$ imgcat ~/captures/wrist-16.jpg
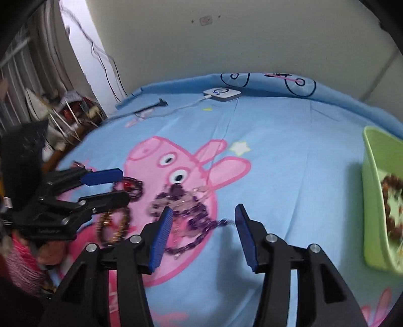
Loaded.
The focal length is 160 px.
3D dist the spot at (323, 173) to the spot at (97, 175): 27.8 cm
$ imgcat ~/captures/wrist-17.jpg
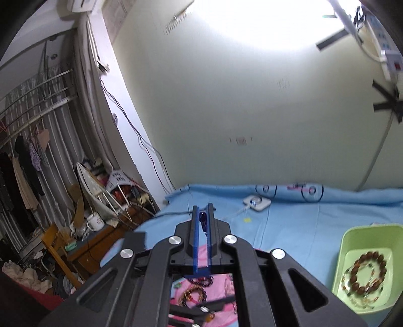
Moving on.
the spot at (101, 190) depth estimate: 73.5 cm
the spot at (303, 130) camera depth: 32.2 cm
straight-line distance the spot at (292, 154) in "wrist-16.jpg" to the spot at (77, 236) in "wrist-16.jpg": 33.8 cm
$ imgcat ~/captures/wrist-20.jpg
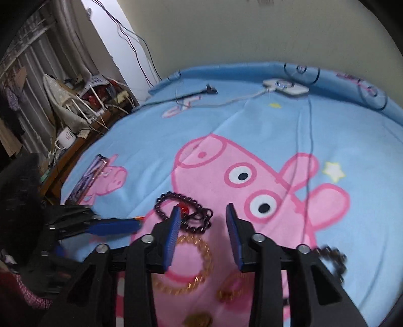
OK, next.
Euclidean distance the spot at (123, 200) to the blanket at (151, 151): 9.7 cm
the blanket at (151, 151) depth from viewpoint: 25.3 cm
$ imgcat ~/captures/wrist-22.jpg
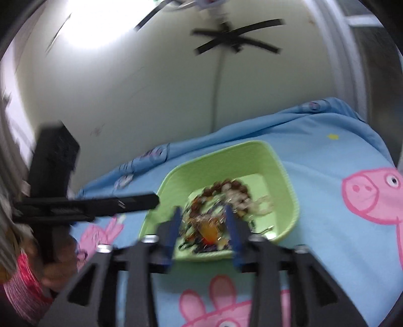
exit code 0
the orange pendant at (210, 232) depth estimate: 16.0 cm
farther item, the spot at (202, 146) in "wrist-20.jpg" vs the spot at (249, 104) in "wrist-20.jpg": the spot at (249, 104) in "wrist-20.jpg"
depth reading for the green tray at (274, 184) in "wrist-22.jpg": 17.2 cm
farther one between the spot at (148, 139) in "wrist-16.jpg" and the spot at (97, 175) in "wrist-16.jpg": the spot at (148, 139) in "wrist-16.jpg"
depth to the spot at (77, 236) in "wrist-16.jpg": 17.1 cm
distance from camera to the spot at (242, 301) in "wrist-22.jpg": 10.3 cm
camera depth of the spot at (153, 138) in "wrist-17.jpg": 82.0 cm
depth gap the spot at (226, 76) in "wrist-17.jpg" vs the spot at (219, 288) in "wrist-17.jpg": 12.2 cm
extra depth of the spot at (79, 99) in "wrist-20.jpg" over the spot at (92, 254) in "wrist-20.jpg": 42.1 cm
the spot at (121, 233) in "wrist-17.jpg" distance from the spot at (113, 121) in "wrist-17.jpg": 64.3 cm
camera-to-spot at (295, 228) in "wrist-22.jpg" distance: 13.9 cm
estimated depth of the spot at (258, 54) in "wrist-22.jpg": 26.5 cm
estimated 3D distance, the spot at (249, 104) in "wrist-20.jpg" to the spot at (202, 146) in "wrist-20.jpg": 12.5 cm
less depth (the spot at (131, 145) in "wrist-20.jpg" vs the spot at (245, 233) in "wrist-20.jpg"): the spot at (245, 233) in "wrist-20.jpg"
